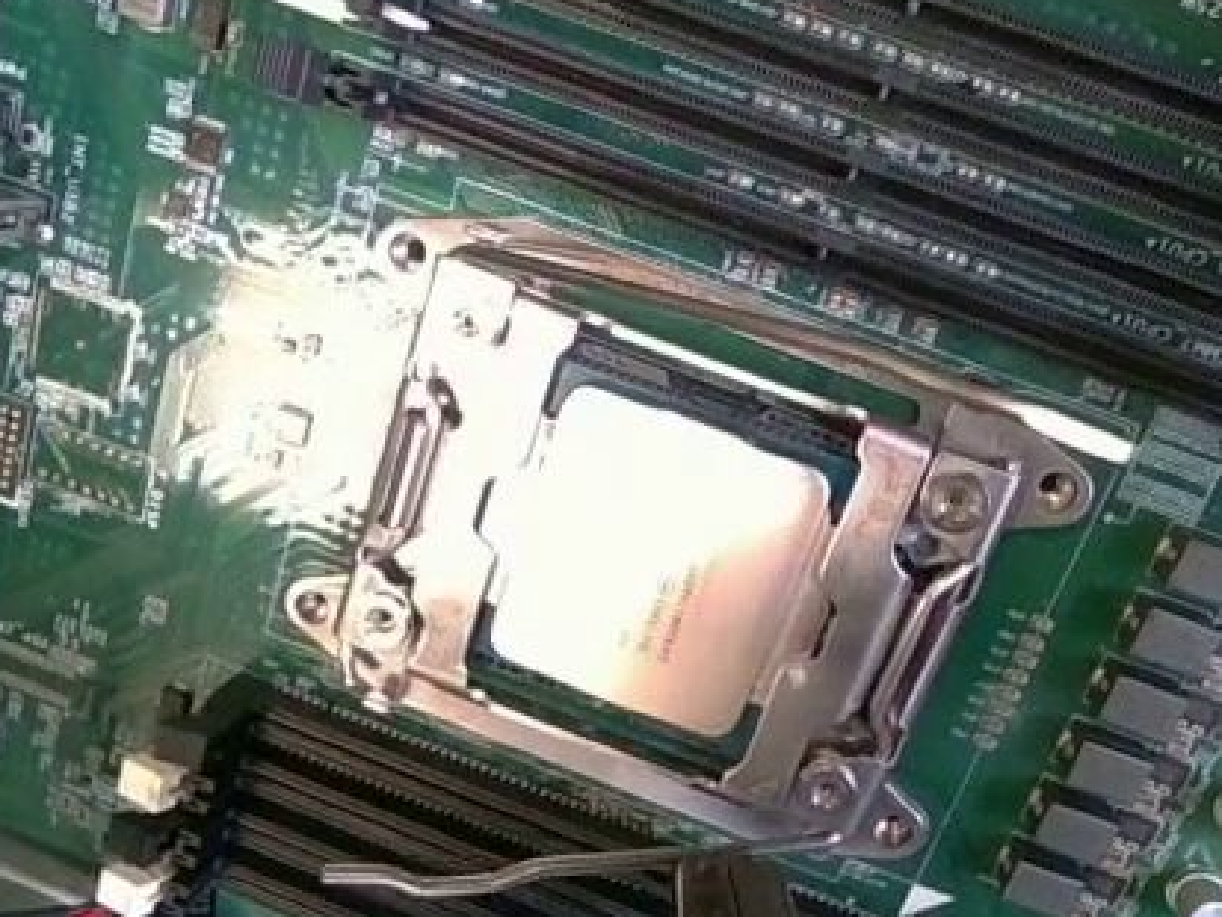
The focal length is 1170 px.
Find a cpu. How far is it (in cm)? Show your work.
Pixel: (649, 554)
Endpoints: (495, 497), (782, 615)
Size in pixels = √((782 - 495)² + (615 - 497)²) = 310 px
Actual size ≈ 4.3 cm
Distance from the camera = focal length · actual size / size in pixels = 1170 · 4.3 / 310 = 16.2 cm
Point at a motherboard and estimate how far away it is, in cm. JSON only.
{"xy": [252, 303], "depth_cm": 16.7}
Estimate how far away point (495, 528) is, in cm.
16.3
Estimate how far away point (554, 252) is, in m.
0.156
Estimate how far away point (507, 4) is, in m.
0.147
